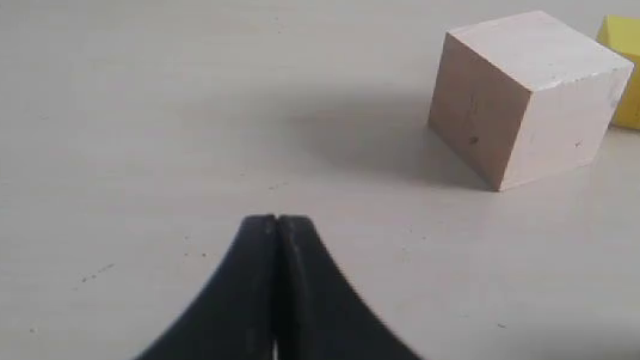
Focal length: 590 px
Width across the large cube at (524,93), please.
Best guess: 11.7 cm.
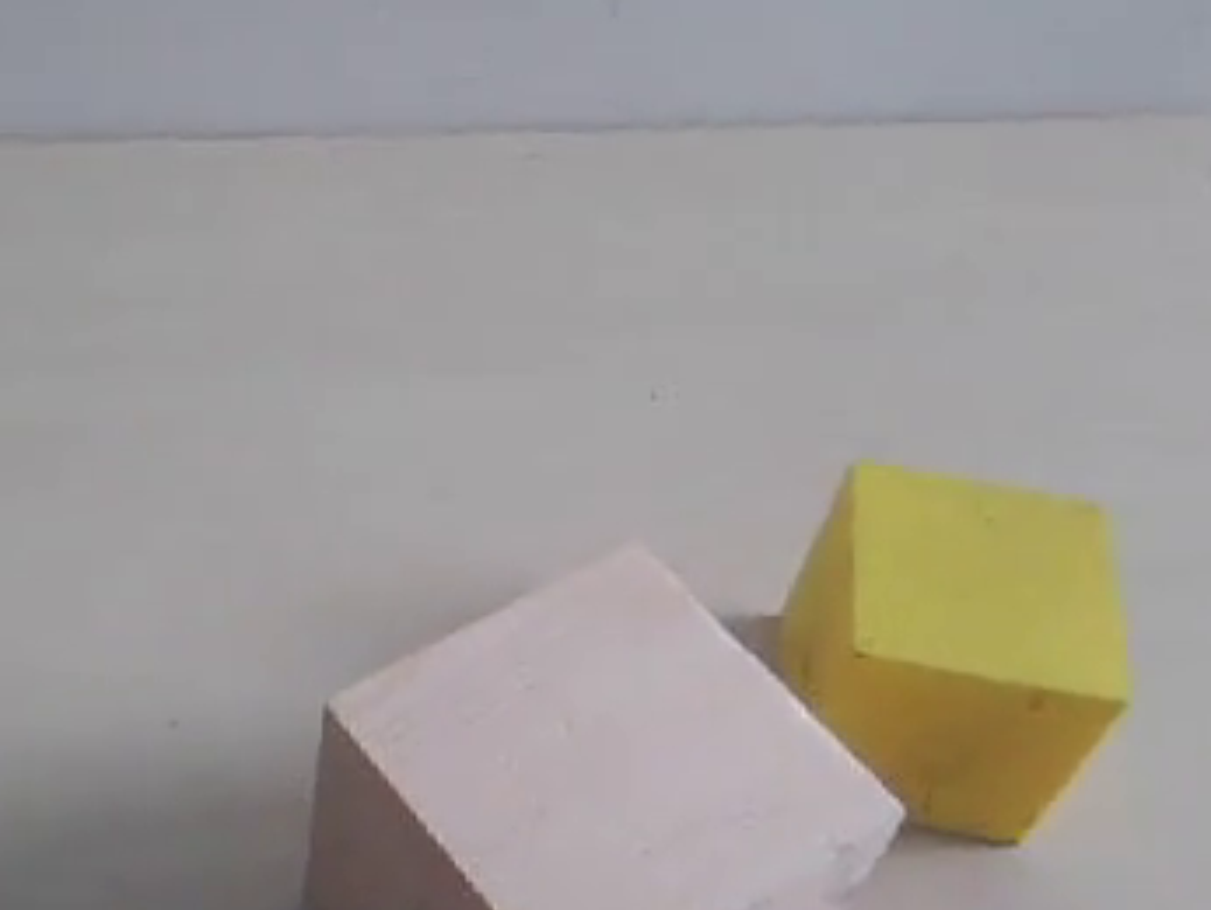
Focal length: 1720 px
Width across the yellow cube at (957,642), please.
Best guess: 8.6 cm.
